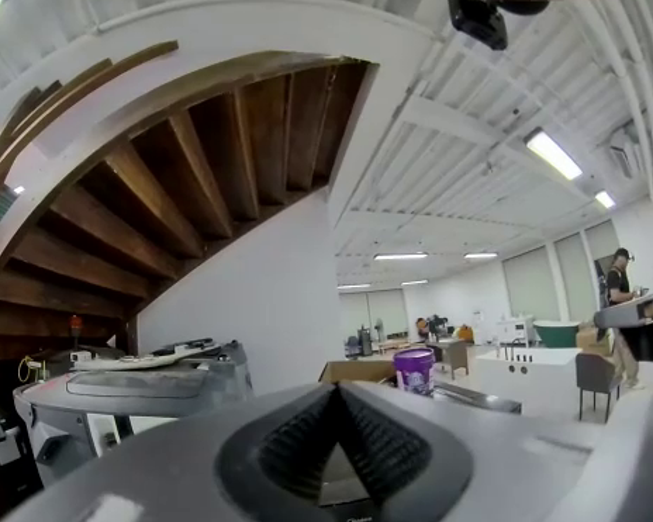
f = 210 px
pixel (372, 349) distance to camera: 651 centimeters
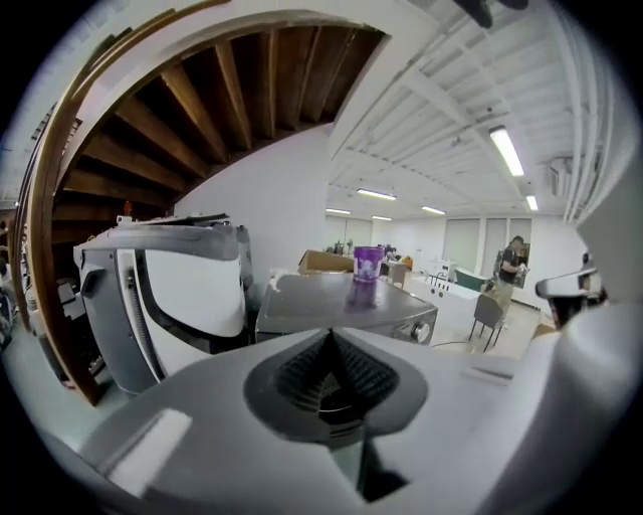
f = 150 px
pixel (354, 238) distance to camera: 707 centimeters
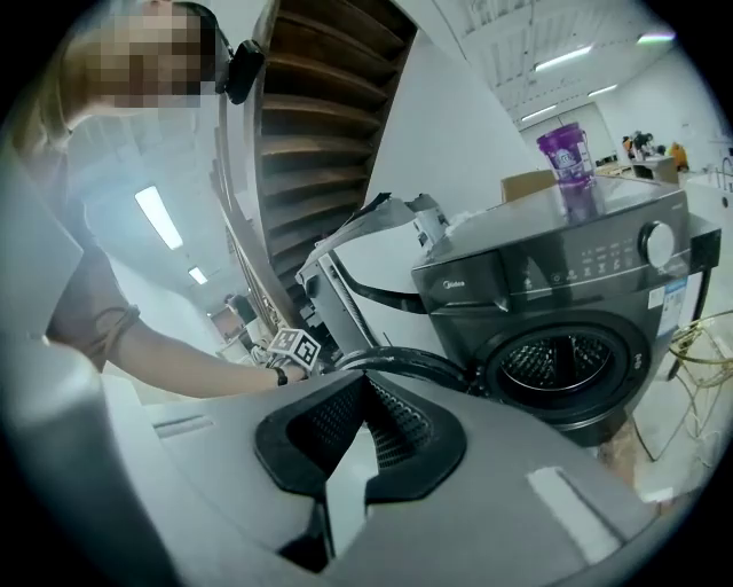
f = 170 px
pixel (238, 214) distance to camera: 127 centimeters
